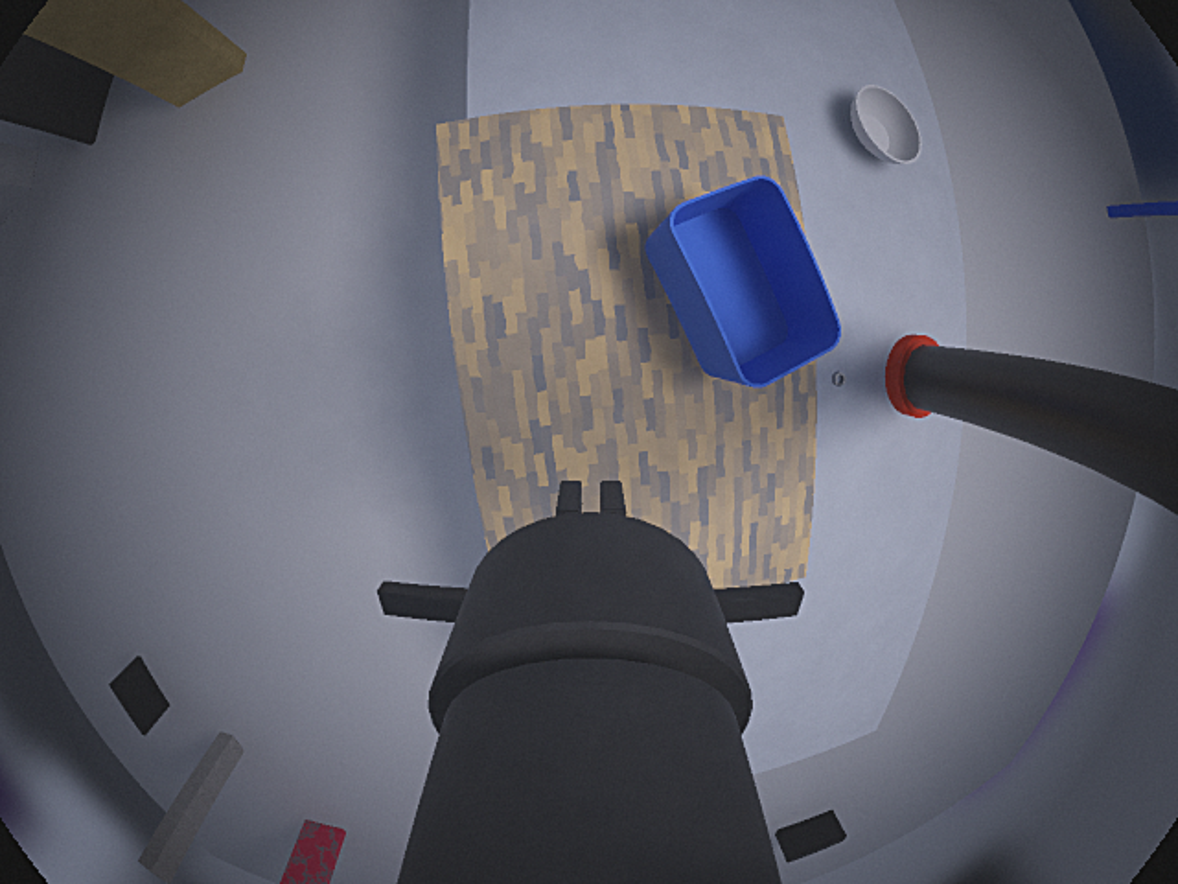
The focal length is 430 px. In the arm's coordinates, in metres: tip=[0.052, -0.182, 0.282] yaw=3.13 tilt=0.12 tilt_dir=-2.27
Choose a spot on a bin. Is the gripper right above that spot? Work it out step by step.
Bin: at (744, 282)
Spot straight below the gripper: (573, 413)
Offset right in the picture ≈ 0.151 m
Offset up in the picture ≈ 0.116 m
Picture right, in the arm's axes = (cos(yaw), sin(yaw)) = (cos(3.13), sin(3.13)) = (-1.000, 0.012)
Picture up, in the arm's axes = (-sin(yaw), cos(yaw)) = (-0.012, -1.000)
Move = offset right × picture right + offset up × picture up = 0.151 × (-1.000, 0.012) + 0.116 × (-0.012, -1.000) = (-0.152, -0.114) m
Goal = tip + move = (0.052, -0.182) + (-0.152, -0.114) = (-0.100, -0.296) m
Length of the move = √((-0.152)² + (-0.114)²) = 0.190 m
Lined up (within 0.02 m)? 0.190 ≥ 0.02, so no
